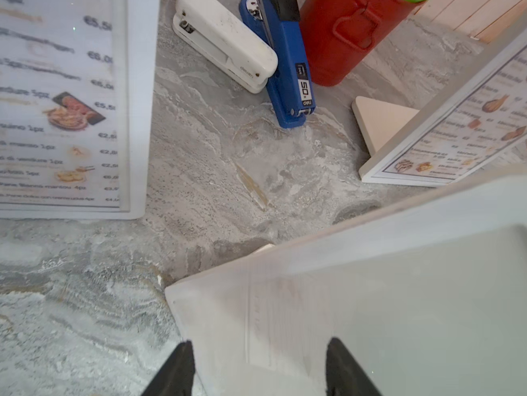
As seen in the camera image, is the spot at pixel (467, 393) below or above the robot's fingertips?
below
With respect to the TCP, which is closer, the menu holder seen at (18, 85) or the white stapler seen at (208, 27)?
the menu holder
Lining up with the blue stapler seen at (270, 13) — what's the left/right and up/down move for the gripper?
right by 1.1 cm, up by 11.9 cm
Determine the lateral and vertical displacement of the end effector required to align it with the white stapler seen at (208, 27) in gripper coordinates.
left by 4.6 cm, up by 10.6 cm
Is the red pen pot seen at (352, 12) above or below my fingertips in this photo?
above
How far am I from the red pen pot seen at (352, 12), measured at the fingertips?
approximately 27.0 cm
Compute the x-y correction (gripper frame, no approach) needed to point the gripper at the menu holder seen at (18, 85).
left by 9.6 cm, up by 7.7 cm
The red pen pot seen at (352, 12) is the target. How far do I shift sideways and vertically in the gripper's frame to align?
right by 8.5 cm, up by 11.8 cm
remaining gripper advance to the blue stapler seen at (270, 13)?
approximately 25.4 cm
